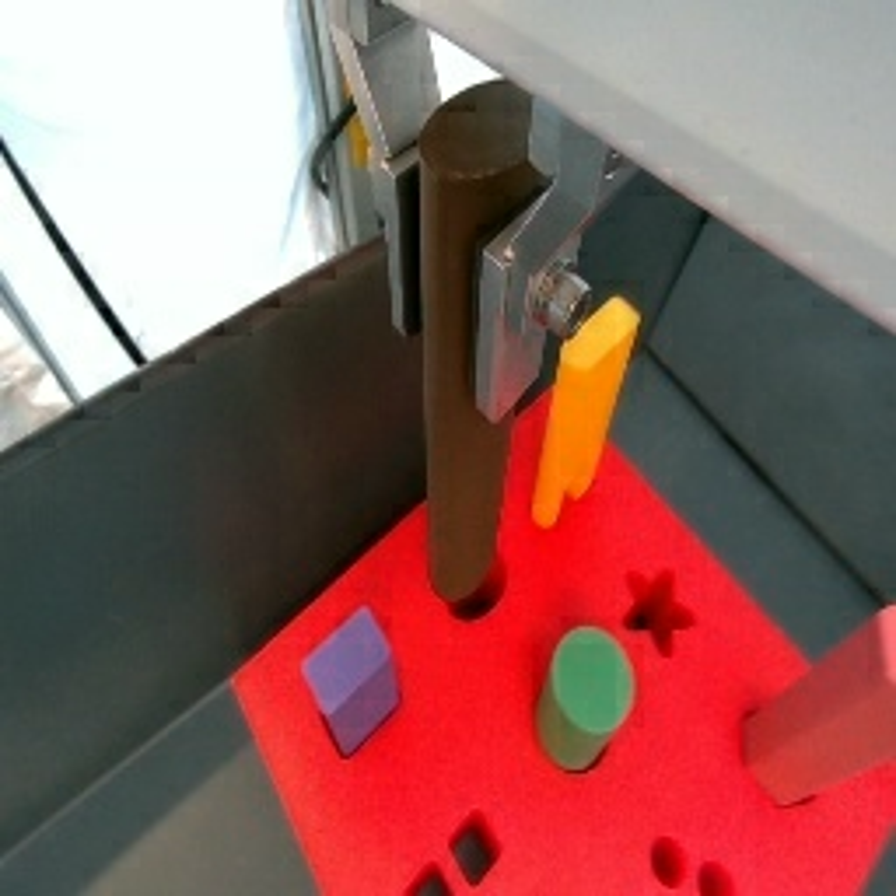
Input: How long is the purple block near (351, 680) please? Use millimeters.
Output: My estimate is 46mm.
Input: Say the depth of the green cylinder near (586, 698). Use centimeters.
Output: The green cylinder near (586, 698) sits about 21.5cm away.
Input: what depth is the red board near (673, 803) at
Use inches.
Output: Maybe 9.6in.
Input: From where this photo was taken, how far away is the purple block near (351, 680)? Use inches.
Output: Roughly 8.6in.
